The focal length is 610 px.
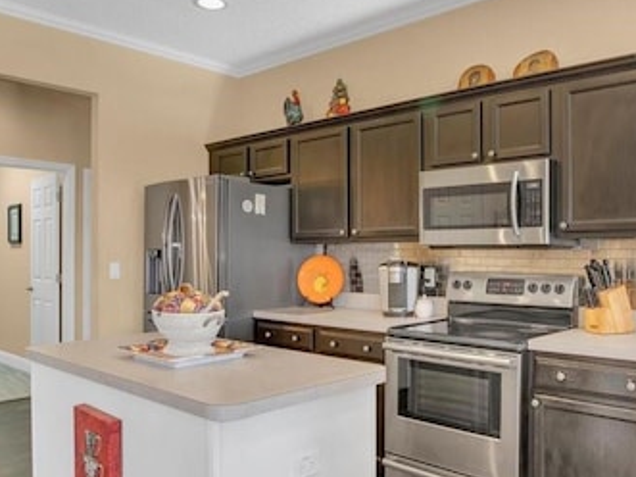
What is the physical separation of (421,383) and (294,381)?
4.66 ft

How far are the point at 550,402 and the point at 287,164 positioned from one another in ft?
8.13

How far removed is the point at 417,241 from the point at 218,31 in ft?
6.99

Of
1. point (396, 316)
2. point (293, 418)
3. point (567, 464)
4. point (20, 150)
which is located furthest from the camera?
point (20, 150)

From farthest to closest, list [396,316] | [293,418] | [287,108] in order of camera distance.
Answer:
[287,108], [396,316], [293,418]

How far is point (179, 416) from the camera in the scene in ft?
5.28

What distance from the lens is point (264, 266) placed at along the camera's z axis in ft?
13.6

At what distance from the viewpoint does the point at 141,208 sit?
466cm

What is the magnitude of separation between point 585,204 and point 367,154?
1.42 m

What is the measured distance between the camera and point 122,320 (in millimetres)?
4542

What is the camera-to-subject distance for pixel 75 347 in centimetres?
231

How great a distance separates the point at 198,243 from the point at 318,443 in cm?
253

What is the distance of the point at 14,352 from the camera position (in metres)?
6.78

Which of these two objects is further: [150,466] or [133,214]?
[133,214]

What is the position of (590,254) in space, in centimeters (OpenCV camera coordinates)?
(141, 8, 302)

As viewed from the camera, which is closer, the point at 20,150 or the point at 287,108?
the point at 287,108

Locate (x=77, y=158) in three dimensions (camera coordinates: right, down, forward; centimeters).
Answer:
(-213, -71, 563)

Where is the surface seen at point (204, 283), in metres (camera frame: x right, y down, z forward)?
(-0.72, 0.30, 3.98)

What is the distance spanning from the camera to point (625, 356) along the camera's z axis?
232 centimetres

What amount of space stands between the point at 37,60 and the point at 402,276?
2758 millimetres

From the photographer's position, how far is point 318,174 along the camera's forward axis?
13.4ft

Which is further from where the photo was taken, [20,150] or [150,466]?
[20,150]

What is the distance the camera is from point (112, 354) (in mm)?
2129
